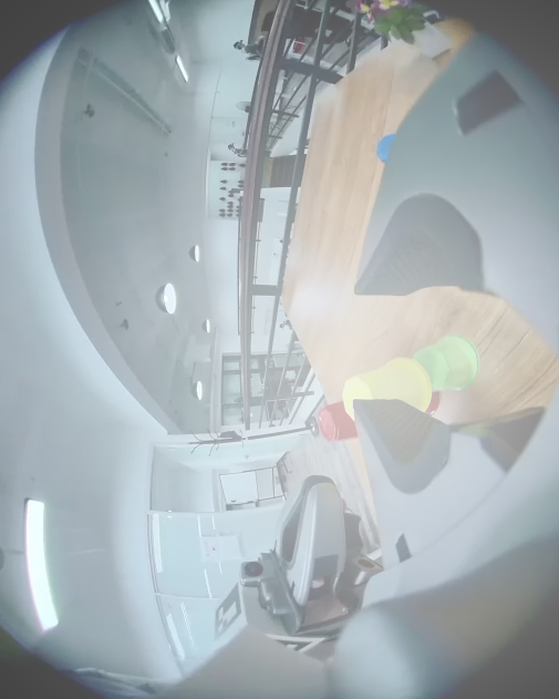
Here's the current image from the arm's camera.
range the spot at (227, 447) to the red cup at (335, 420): 2.45 meters
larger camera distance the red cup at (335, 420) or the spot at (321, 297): The spot at (321, 297)
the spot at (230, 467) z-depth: 3.97 meters
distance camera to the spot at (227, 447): 2.12 meters
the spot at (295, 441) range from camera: 2.53 meters
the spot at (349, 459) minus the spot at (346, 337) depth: 1.10 meters
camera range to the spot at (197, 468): 3.68 meters
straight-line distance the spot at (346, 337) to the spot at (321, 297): 0.17 meters
